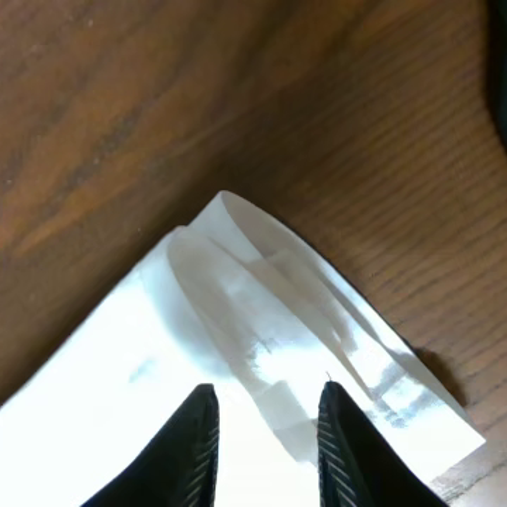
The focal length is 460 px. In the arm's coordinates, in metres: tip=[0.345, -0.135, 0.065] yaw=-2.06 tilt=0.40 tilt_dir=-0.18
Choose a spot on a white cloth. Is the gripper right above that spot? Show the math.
White cloth: pixel (234, 314)
Going straight down, the gripper lands at: (294, 341)
Offset right in the picture ≈ -0.021 m
Offset up in the picture ≈ 0.010 m
Picture right, in the arm's axes = (cos(yaw), sin(yaw)) = (cos(-2.06), sin(-2.06)) = (-0.470, -0.883)
Picture up, in the arm's axes = (-sin(yaw), cos(yaw)) = (0.883, -0.470)
Move = offset right × picture right + offset up × picture up = -0.021 × (-0.470, -0.883) + 0.010 × (0.883, -0.470) = (0.019, 0.014) m
Goal = tip + move = (0.345, -0.135) + (0.019, 0.014) = (0.364, -0.121) m
Length of the move = √(0.019² + 0.014²) = 0.024 m
Lined up (within 0.02 m)? 0.024 ≥ 0.02, so no
